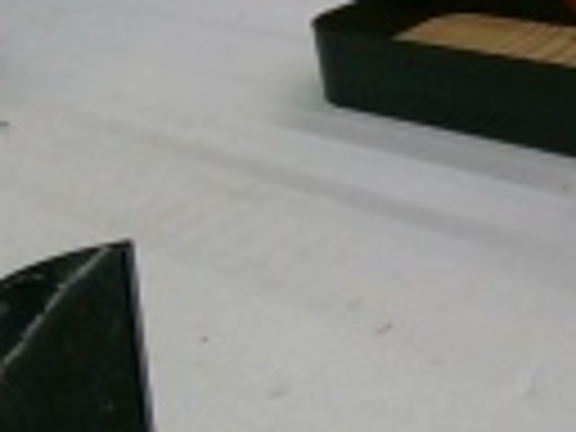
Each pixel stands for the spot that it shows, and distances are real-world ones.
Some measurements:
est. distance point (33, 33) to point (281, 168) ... 24.3 cm
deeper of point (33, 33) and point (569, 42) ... point (33, 33)
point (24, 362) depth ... 7.9 cm
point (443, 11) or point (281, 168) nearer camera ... point (281, 168)
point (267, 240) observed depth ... 28.9 cm
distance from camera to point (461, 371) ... 21.8 cm
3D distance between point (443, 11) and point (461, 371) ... 23.8 cm
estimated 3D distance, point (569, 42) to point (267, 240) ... 16.7 cm
